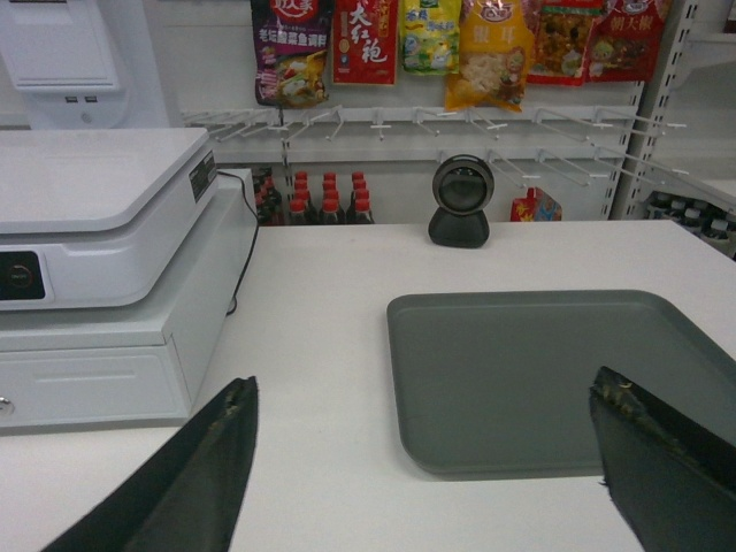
1. Estimate the distance between the camera and the white cash register near (102, 254). Use centimeters. Reply in plain English.
Estimated at 33.0 centimetres.
2. Give the horizontal offset in the image from the fingertips to the white cash register near (102, 254). Use centimeters. Reply in plain English.
Should be 20.2 centimetres left.
